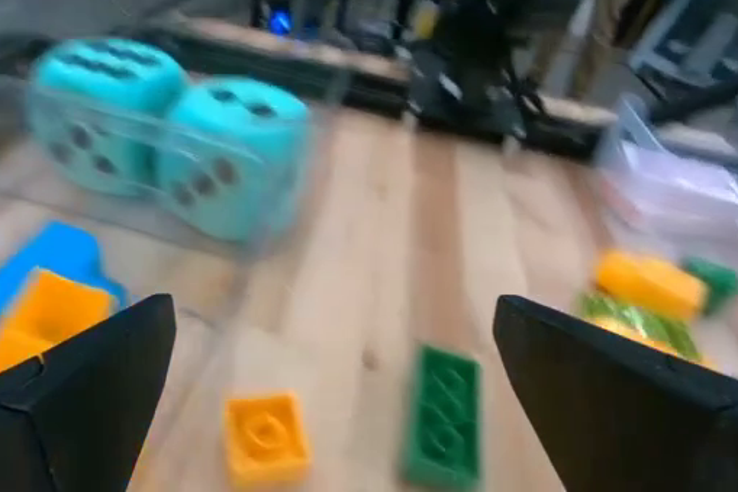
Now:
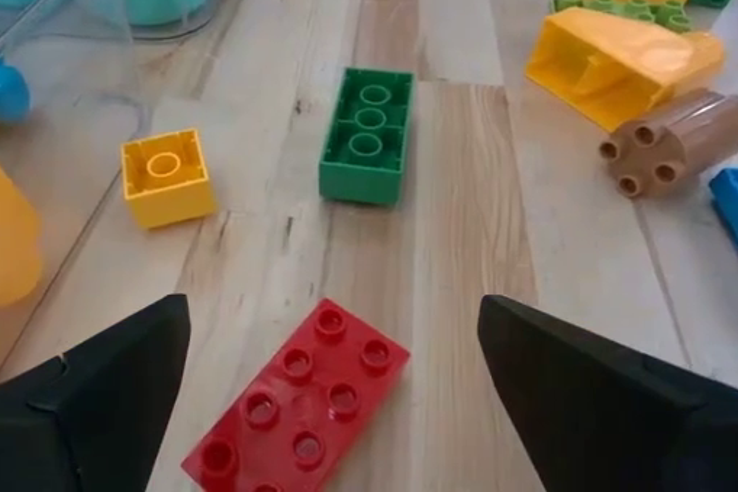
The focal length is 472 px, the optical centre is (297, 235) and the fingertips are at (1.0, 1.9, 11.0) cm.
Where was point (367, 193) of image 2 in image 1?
[442, 485]
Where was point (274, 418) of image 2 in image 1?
out of view
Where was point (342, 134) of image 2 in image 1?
[425, 420]
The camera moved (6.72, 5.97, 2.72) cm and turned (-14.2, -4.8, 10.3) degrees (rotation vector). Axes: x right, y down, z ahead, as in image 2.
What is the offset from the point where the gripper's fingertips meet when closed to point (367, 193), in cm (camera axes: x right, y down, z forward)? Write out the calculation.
In image 1: (442, 485)
Lens distortion: small
Without the rotation = (442, 485) rotated by (14.2, 4.8, -10.3) degrees = (502, 325)
Shift in x = 502 - 367 = 135 px
Pixels from centre = 502 - 297 = 205 px
Depth = (focal length × move right - pixels from centre × move ahead) / shift = (472 × 6.72 - 205 × 2.72) / 135 = (3171.84 - 557.6) / 135 = 2614.24 / 135 = 19.4 cm
Right of the camera = (x - centre x) × depth / focal length = (367 - 297) × 19.4 / 472 = 2.9 cm
Down from the camera = (y - centre y) × depth / focal length = (193 - 235) × 19.4 / 472 = -1.7 cm
From the fingertips = (right, down, depth) - fingertips = (2.9, -1.7, 19.4) - (1.0, 1.9, 11.0) = (1.9, -3.6, 8.4) cm
Would the fingertips close on that exact spot? no
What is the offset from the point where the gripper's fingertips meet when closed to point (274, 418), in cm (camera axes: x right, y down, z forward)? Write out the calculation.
In image 1: out of view, so can't triangulate
Estimated depth ≈ 12.6 cm
Right of the camera = (x - centre x) × depth / focal length = (274 - 297) × 12.6 / 472 = -0.6 cm
Down from the camera = (y - centre y) × depth / focal length = (418 - 235) × 12.6 / 472 = 4.9 cm
From the fingertips = (right, down, depth) - fingertips = (-0.6, 4.9, 12.6) - (1.0, 1.9, 11.0) = (-1.6, 3.0, 1.6) cm
Would the fingertips close on that exact spot? no
